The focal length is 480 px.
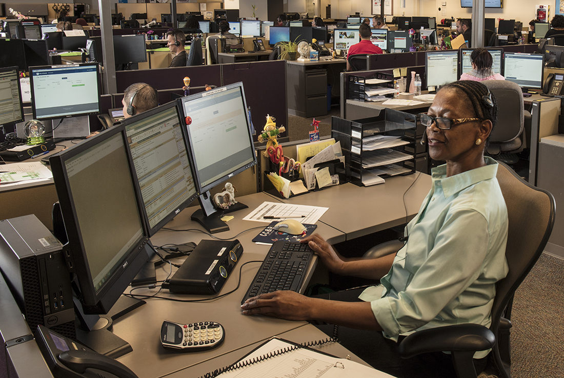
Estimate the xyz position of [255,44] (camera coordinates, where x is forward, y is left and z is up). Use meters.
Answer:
(8.00, 0.44, 2.43)

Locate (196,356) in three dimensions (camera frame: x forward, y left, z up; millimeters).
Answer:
(1110, 199, -389)

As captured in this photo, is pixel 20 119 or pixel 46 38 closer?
pixel 20 119

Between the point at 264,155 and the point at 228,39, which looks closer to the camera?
the point at 264,155

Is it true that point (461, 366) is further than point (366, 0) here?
No

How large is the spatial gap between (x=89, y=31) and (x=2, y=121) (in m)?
6.49

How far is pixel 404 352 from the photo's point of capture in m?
1.21

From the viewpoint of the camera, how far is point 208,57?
6.49 metres

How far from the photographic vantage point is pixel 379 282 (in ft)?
6.28

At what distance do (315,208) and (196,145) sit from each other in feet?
1.87

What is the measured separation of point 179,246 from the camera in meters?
1.67

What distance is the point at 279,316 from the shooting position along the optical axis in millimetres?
1256

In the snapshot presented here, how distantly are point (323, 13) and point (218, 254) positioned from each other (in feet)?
52.5

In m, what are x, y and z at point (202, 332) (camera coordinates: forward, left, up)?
(1.15, 0.19, -0.35)

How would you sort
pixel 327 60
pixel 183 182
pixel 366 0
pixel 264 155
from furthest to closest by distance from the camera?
pixel 366 0, pixel 327 60, pixel 264 155, pixel 183 182

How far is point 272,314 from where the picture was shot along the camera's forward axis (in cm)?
127

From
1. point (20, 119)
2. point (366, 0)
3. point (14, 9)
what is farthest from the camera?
point (366, 0)

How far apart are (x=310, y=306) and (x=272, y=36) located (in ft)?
25.4

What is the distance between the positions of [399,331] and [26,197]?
4.28ft

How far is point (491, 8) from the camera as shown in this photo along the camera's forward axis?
43.9 ft

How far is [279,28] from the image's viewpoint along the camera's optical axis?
8.22 m

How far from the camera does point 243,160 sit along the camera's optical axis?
2.04m

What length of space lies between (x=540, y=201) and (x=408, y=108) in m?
3.03
